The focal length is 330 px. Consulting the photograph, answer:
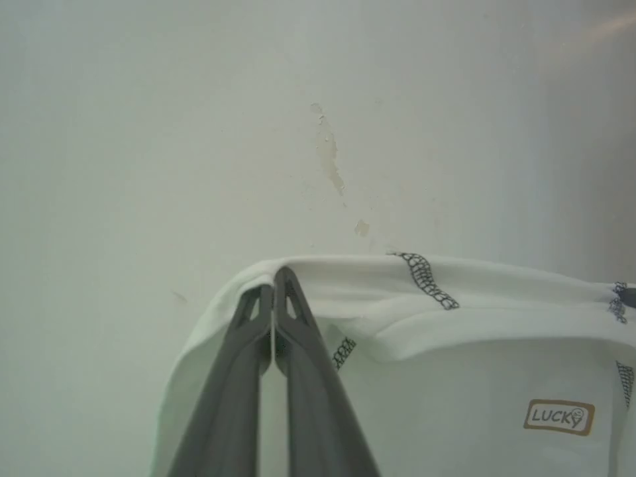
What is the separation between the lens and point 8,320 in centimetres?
19.1

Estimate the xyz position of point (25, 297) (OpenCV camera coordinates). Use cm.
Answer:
(-19.7, 4.0, 19.5)

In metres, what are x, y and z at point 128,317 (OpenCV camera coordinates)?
(-0.137, 0.058, 0.222)

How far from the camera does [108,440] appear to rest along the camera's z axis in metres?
0.214

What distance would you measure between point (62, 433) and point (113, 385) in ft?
0.145

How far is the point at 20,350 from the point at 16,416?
45 millimetres

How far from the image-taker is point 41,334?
0.199m

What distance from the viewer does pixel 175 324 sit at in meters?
0.237

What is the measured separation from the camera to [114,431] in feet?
0.709

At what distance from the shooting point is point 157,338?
0.230m

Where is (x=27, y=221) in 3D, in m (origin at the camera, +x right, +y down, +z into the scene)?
(-0.196, -0.011, 0.196)

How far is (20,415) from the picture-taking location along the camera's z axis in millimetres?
192

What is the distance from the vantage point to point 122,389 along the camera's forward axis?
0.219 meters

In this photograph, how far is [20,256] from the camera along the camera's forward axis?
7.63 inches
